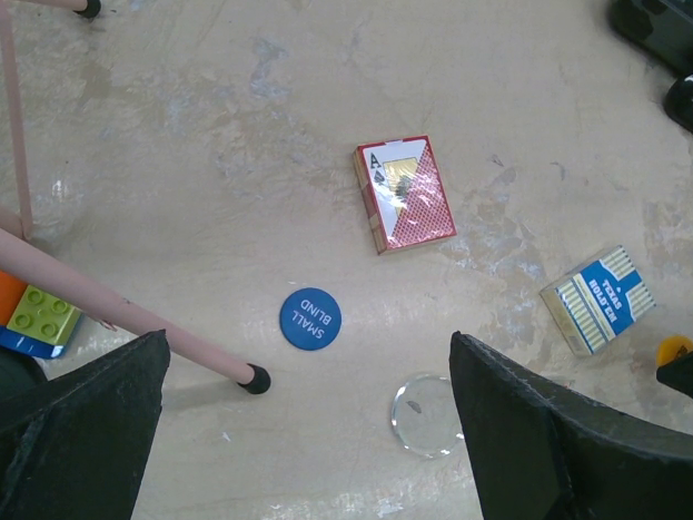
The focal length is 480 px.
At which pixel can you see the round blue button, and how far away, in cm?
(310, 319), 37.5 cm

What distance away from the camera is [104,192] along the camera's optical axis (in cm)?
35.3

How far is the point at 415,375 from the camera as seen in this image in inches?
15.38

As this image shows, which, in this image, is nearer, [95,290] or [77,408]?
[77,408]

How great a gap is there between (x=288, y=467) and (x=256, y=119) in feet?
0.90

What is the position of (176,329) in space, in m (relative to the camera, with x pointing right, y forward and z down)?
(-0.092, 0.256, 0.037)

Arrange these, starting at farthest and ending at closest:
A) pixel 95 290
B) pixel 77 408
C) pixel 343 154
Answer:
1. pixel 343 154
2. pixel 95 290
3. pixel 77 408

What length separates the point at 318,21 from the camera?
0.43 meters

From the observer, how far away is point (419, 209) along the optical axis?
396 mm

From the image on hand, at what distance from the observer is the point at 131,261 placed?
34.9cm

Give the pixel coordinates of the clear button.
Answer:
(426, 414)

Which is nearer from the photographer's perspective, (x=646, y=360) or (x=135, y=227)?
(x=135, y=227)

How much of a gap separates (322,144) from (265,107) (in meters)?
0.06

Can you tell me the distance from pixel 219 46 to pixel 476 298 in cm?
30.8

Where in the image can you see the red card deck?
(405, 194)

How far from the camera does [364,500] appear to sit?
0.36m

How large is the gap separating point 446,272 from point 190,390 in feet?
0.75

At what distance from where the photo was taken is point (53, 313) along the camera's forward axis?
0.30 metres

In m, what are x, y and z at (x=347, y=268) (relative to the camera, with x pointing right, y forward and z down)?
(0.001, 0.393, 0.007)

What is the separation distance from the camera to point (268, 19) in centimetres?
41.7
